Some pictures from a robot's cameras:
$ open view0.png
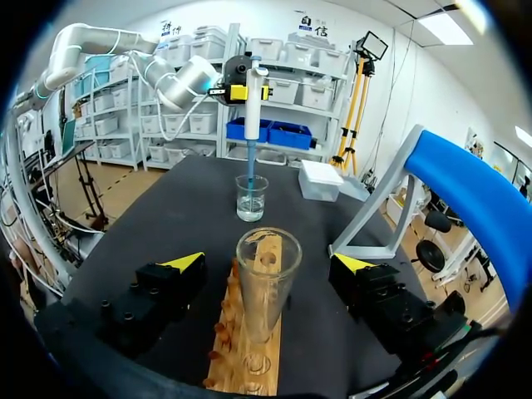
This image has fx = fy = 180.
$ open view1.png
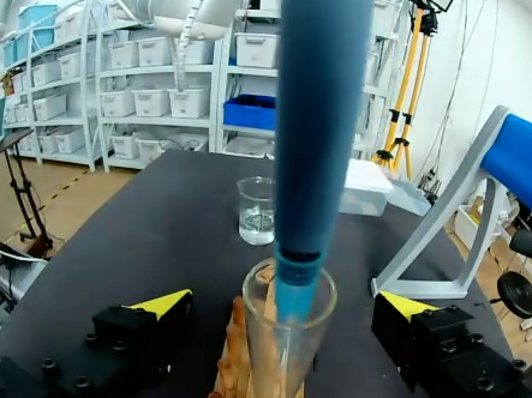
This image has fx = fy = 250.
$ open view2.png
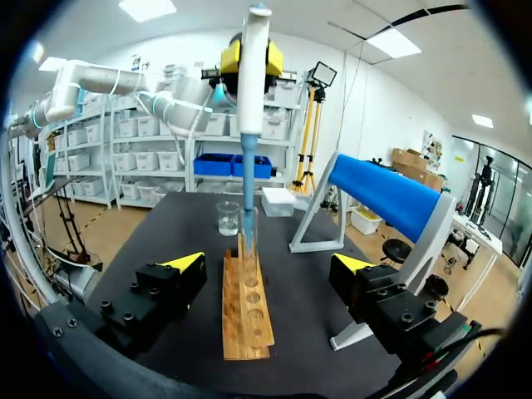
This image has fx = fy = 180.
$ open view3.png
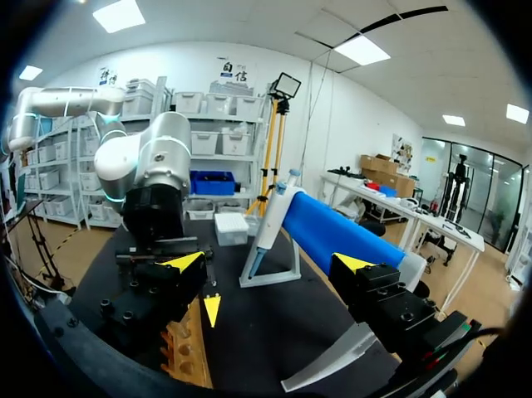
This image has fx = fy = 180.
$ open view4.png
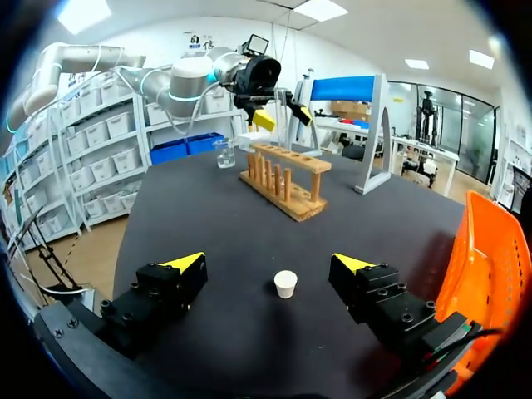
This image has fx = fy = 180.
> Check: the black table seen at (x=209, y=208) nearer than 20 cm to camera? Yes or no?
no
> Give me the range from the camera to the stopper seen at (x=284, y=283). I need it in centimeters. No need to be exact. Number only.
15
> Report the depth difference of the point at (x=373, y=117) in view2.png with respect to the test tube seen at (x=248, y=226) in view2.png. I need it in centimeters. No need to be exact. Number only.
223
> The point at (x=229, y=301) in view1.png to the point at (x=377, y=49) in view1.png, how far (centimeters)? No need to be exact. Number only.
212
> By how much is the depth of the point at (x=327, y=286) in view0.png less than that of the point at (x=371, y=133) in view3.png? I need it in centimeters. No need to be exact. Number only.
272
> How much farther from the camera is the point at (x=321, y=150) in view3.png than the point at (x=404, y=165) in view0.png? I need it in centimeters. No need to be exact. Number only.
251
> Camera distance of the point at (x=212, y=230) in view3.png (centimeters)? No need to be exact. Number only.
65
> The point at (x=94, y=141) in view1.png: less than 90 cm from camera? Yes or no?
no
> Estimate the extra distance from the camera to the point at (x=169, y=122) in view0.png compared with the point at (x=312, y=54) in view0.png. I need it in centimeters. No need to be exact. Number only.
43
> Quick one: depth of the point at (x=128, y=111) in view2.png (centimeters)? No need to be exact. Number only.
173
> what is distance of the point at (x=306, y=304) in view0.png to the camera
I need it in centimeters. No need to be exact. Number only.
22
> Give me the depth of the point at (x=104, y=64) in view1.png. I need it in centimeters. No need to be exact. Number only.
183
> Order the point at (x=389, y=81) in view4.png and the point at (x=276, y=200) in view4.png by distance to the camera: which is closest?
point at (x=276, y=200) in view4.png
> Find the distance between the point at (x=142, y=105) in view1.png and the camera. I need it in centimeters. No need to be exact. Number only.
179
